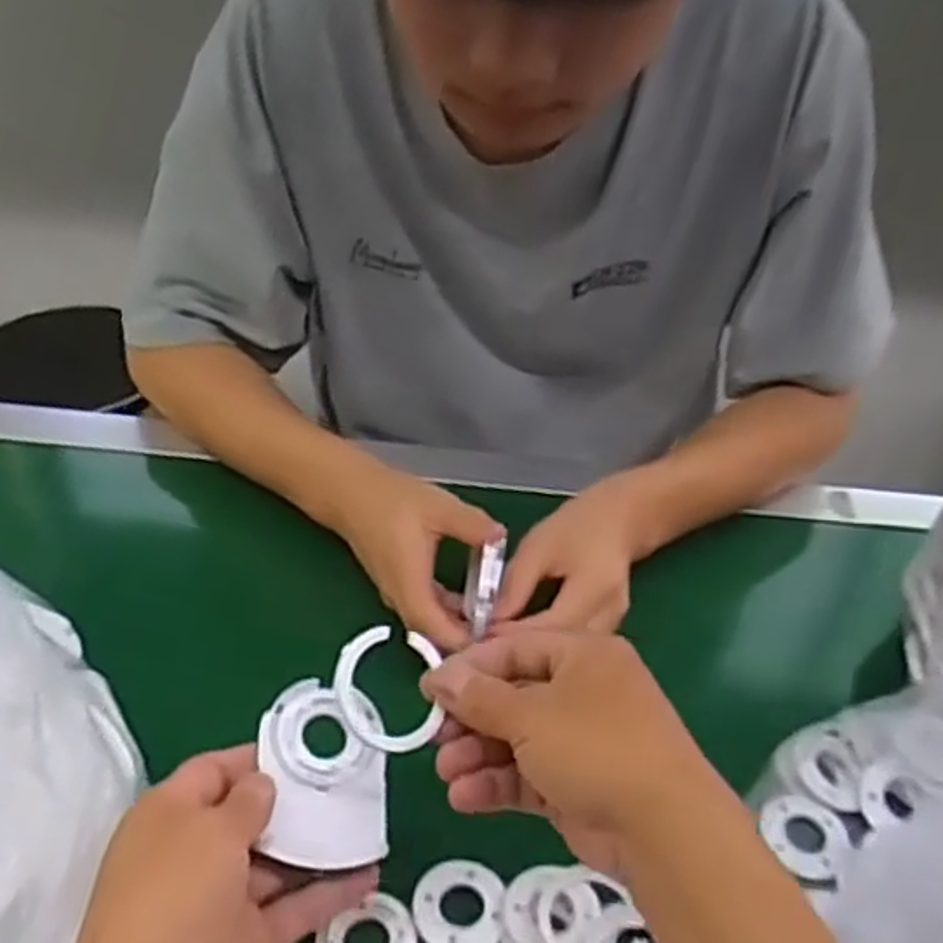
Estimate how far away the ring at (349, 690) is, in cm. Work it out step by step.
Opposite edges: (388, 626), (388, 753)
Physical span ~ 5.3 cm
Apparent span = 753 - 626 = 127 px
Focal length ~ 990 px
Depth = focal length * physical span / apparent span = 990 * 5.3 / 127 = 41.3 cm
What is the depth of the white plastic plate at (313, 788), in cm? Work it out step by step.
Opposite edges: (314, 678), (315, 872)
Physical span ~ 8.7 cm
Apparent span = sqrt((315 - 314)**2 + (872 - 678)**2) = 194 px
Depth = focal length * physical span / apparent span = 990 * 8.7 / 194 = 44.4 cm
